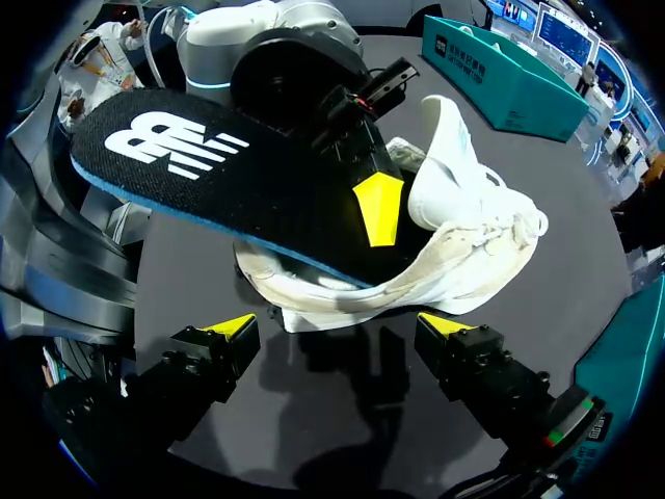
Of the point at <446, 329> and the point at <368, 255>, the lower depth value goes to the point at <446, 329>.
Relative to the camera, the point at <333, 341> sits at a depth of 186 mm.
Relative to the camera, the point at <337, 398> sits at a depth of 163 mm.
The camera depth at the point at <373, 147> is 117 mm.
The point at <507, 184> lies at roughly 237 mm from the camera.
The camera is separated from the point at <391, 256> by 126 mm.
